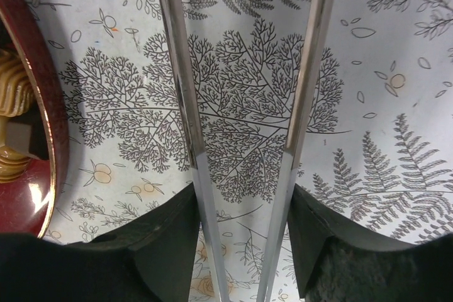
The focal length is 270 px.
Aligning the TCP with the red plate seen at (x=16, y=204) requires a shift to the left.
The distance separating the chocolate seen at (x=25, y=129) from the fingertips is 11.4 centimetres.
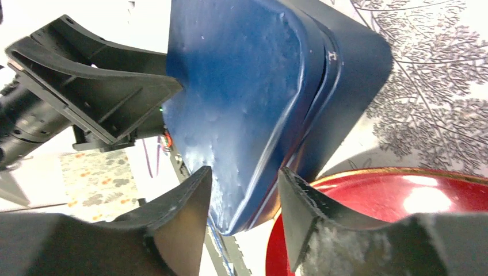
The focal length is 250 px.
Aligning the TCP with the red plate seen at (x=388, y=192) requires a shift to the right.
